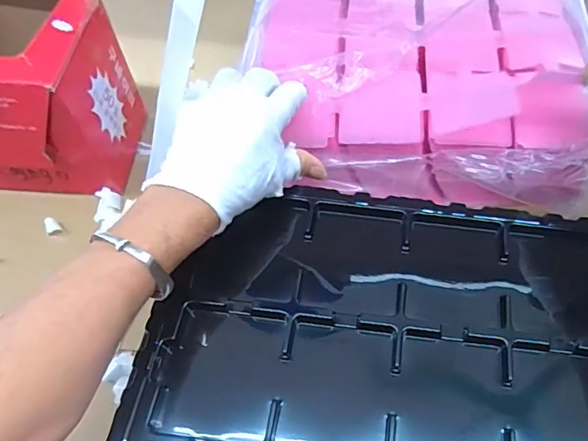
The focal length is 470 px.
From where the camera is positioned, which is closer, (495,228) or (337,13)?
(495,228)

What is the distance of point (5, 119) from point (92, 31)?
0.355 ft

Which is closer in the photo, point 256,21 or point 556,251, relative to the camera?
point 556,251

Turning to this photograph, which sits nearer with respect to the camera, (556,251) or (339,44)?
(556,251)

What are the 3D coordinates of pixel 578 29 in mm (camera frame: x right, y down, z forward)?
(292, -192, 475)

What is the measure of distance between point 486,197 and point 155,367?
35.8cm

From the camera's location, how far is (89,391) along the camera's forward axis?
28.1 cm

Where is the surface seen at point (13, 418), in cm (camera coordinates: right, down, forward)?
(-13.7, 9.9, 23.8)

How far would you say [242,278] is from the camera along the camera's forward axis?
422 mm

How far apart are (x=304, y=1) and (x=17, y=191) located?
1.192 ft

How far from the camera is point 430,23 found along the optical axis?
0.517 metres

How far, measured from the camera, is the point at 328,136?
0.434m

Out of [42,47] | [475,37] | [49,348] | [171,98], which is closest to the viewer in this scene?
[49,348]

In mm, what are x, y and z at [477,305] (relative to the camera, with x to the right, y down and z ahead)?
(144, 67, 343)

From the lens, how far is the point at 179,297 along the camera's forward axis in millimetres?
361

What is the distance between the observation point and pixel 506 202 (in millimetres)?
478

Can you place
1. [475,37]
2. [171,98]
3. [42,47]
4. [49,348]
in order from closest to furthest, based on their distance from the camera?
[49,348] < [171,98] < [42,47] < [475,37]

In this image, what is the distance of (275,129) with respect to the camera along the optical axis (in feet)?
1.204

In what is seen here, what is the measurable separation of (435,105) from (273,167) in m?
0.171

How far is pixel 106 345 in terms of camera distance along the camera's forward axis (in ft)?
0.944

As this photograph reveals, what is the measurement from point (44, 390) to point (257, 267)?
0.209 metres

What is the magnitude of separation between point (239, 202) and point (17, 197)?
312 mm

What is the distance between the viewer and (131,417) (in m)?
0.312
